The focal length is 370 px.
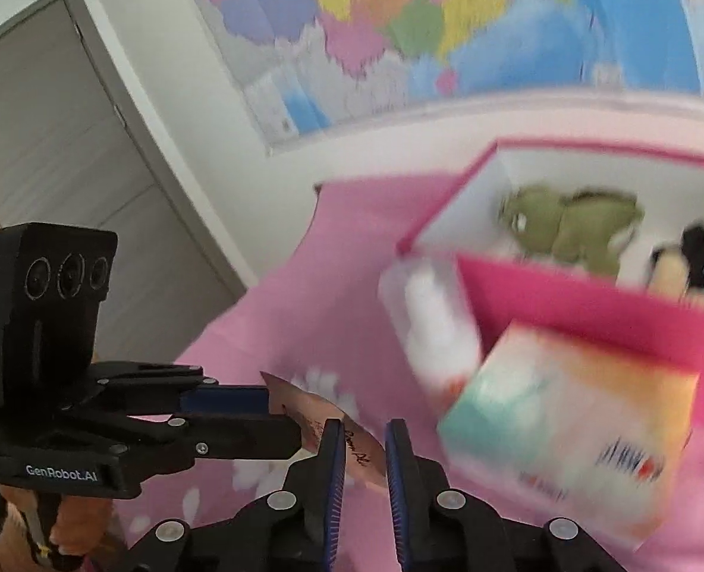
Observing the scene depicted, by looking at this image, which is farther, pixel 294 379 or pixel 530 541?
pixel 294 379

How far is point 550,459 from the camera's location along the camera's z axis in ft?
0.439

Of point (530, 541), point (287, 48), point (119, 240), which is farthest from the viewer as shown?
point (119, 240)

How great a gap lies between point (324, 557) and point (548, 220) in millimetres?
299

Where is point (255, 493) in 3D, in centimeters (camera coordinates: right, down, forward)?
(-7.6, 15.7, 24.3)

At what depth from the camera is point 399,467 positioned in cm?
8.5

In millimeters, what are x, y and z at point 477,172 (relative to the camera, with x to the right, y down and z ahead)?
(113, -107, 314)

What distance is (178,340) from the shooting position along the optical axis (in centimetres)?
138.4

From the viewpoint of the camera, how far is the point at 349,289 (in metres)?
0.419

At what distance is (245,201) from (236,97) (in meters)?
0.403

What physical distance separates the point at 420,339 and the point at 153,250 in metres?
1.369

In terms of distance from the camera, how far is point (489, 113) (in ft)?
1.176

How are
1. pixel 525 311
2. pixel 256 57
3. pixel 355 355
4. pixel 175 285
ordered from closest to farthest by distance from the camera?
pixel 525 311 → pixel 355 355 → pixel 256 57 → pixel 175 285

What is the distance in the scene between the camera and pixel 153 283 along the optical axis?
1299 mm

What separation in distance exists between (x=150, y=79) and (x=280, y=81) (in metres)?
0.821

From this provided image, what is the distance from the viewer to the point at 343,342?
0.346 m

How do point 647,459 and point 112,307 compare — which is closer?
point 647,459

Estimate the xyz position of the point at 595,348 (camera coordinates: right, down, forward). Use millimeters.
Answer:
(132, 30, 166)

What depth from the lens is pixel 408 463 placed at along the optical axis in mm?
87

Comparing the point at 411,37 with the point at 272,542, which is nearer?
the point at 272,542

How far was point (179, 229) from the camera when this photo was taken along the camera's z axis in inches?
52.67

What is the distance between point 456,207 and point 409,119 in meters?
0.215

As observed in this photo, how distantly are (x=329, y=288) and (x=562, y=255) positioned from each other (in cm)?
26.5
